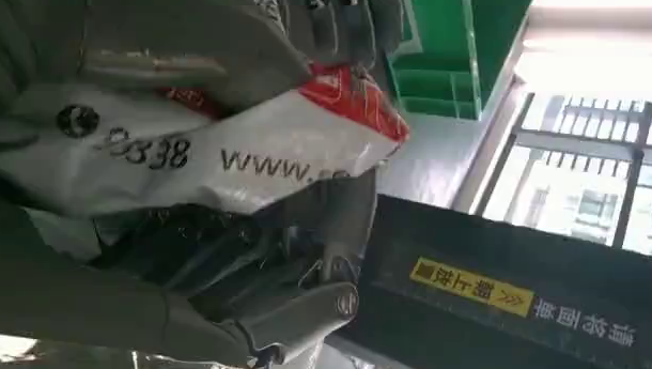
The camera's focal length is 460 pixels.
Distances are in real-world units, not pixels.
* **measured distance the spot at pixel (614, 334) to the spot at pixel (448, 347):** 0.105 metres
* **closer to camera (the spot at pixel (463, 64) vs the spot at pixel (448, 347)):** the spot at pixel (448, 347)
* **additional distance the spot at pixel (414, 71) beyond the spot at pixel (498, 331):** 0.215 metres
